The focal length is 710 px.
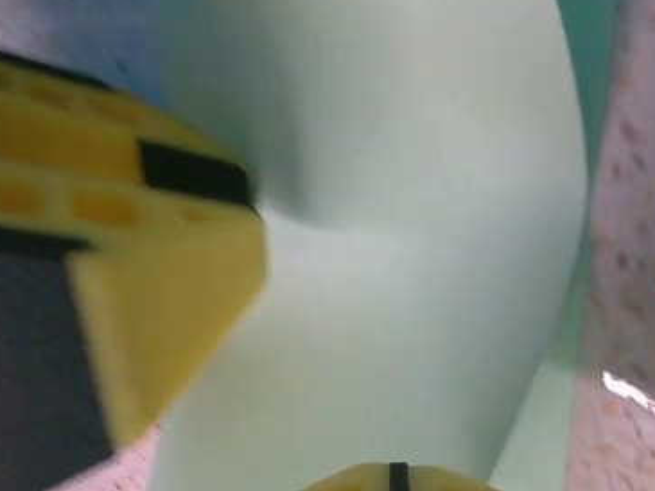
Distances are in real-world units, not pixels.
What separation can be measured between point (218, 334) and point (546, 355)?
0.174ft

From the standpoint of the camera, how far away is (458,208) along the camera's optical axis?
0.11m

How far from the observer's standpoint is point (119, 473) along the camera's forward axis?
233mm

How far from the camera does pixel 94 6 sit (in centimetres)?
16.3

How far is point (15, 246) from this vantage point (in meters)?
0.09

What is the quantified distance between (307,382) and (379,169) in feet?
0.17

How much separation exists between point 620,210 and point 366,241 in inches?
1.86

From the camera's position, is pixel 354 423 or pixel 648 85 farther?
pixel 354 423

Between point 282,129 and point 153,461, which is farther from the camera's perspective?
point 153,461

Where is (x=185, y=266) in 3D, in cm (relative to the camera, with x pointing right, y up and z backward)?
(-2.1, -0.3, -10.6)

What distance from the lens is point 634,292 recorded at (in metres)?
0.09

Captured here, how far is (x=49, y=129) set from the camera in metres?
0.13

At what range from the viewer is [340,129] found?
0.398ft

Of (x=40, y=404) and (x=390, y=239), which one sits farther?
(x=390, y=239)

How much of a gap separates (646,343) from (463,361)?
0.03 m

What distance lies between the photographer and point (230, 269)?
0.12 m

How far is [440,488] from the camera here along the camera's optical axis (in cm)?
8.1

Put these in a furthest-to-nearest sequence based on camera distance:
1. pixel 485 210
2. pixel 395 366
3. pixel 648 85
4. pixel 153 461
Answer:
pixel 153 461 → pixel 395 366 → pixel 485 210 → pixel 648 85

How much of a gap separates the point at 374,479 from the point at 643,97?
0.06 m

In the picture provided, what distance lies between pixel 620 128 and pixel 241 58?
74 mm

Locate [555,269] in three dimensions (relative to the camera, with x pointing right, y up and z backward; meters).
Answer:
(0.033, -0.004, -0.100)

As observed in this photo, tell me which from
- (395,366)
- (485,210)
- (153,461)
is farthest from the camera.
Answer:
(153,461)

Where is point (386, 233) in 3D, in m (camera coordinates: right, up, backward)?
(0.010, 0.002, -0.121)
